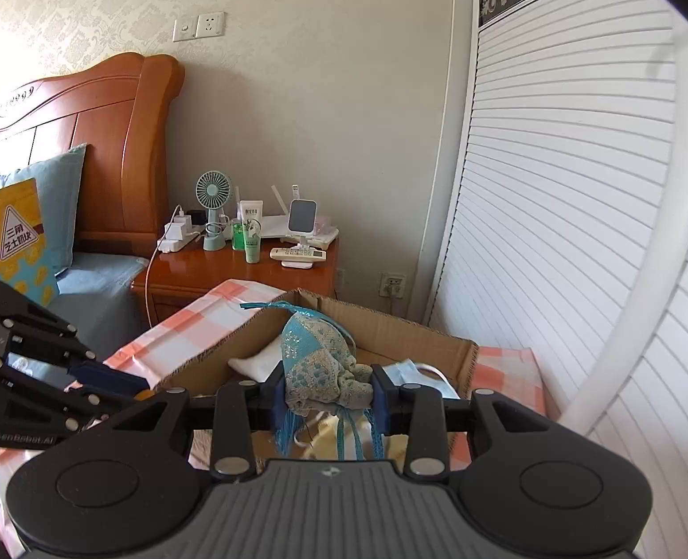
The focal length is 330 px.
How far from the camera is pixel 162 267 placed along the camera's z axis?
742 mm

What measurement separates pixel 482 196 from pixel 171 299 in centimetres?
77.2

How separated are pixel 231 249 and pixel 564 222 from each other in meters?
0.78

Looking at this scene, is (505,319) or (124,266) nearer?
(505,319)

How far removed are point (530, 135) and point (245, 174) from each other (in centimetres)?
80.1

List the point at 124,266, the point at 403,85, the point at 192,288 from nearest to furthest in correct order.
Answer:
the point at 192,288, the point at 124,266, the point at 403,85

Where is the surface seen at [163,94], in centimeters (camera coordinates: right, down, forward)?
(-49.2, -52.3, 71.3)

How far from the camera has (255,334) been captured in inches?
15.27

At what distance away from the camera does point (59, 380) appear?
43.5 centimetres

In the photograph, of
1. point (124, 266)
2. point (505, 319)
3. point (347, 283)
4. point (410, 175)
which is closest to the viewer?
point (505, 319)

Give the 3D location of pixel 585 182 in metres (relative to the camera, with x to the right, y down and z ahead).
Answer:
(0.339, -0.139, 0.357)

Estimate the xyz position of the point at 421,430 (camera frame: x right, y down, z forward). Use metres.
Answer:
(0.019, 0.035, 0.070)

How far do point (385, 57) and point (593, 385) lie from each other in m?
0.93

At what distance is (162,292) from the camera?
670 millimetres

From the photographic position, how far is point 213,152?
929 millimetres

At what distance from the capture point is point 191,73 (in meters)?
0.80

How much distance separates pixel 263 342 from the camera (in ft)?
1.33

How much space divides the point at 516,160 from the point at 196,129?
0.90 meters

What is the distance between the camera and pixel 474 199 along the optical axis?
0.80 meters

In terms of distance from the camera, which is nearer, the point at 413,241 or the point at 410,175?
the point at 410,175

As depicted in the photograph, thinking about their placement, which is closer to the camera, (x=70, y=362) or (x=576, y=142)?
(x=70, y=362)

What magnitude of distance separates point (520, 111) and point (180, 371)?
713mm

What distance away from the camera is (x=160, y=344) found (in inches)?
16.31
